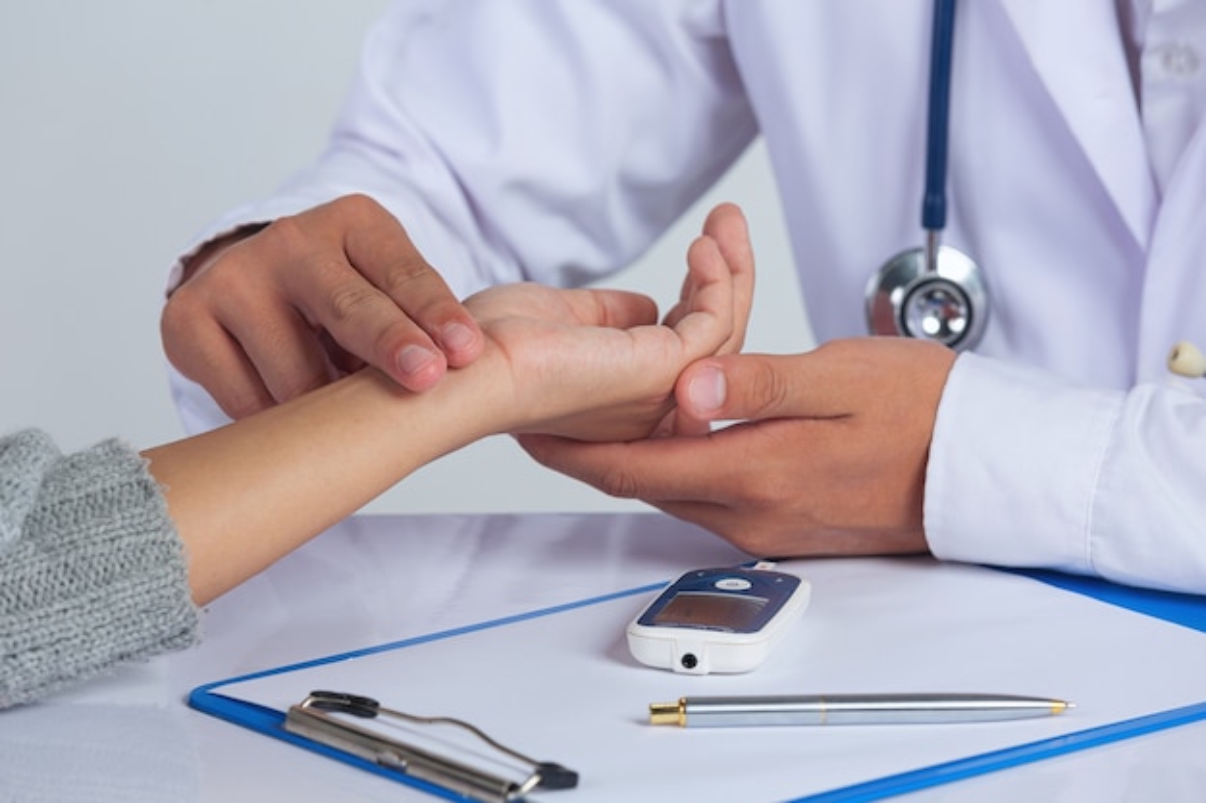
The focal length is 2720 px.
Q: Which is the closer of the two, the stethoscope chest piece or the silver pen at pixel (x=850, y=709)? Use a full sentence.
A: Of the silver pen at pixel (x=850, y=709) and the stethoscope chest piece, the one nearer the lens is the silver pen.
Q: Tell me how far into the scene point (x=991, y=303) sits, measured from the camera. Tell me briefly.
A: Point (x=991, y=303) is at a depth of 115.2 centimeters.
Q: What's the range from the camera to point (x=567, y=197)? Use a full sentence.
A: Relative to the camera, point (x=567, y=197) sits at a depth of 125.8 centimeters.
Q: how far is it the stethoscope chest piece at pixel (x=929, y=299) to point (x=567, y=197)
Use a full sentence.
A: The stethoscope chest piece at pixel (x=929, y=299) and point (x=567, y=197) sit about 20.2 centimeters from each other.
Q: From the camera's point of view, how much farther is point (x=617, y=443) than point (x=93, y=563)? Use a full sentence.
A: Point (x=617, y=443) is more remote from the camera than point (x=93, y=563) by 14.8 centimeters.
